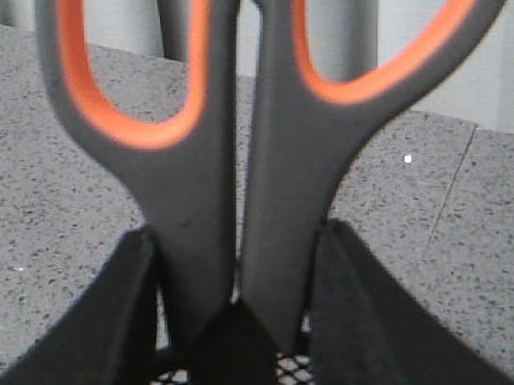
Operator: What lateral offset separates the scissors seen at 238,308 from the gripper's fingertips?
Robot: 1 mm to the left
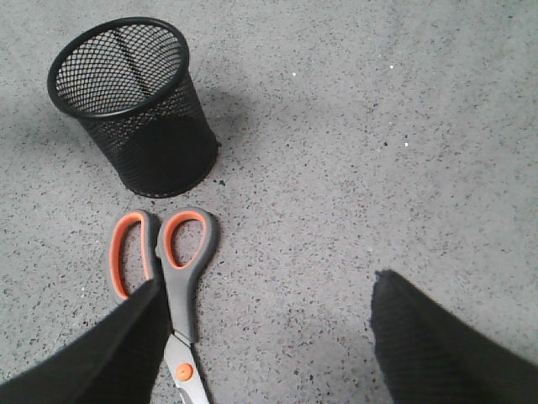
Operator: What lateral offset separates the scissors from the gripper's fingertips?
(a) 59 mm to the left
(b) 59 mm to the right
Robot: (a) 59 mm to the left
